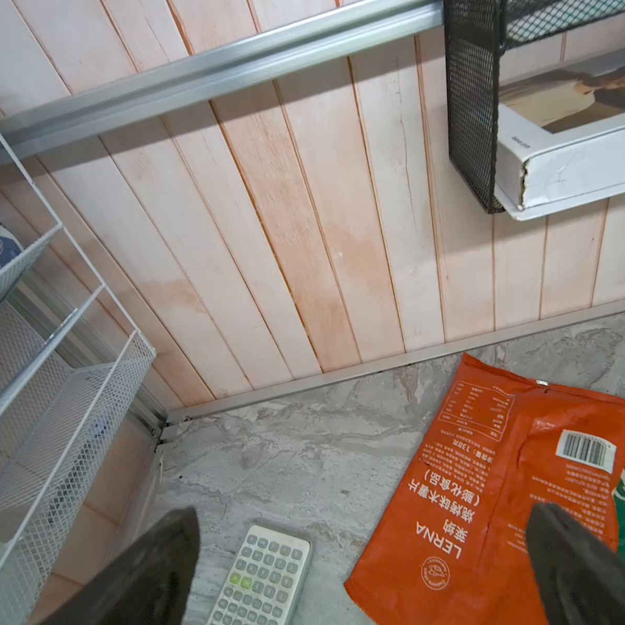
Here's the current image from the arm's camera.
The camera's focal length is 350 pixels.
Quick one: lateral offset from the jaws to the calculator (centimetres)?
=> 9.8 centimetres left.
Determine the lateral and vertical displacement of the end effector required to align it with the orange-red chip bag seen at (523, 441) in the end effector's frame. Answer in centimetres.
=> 16.6 centimetres right, 18.3 centimetres down.
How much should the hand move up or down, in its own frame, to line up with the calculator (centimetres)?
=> 27.7 centimetres down.
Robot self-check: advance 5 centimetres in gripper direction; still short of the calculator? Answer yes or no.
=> Yes.
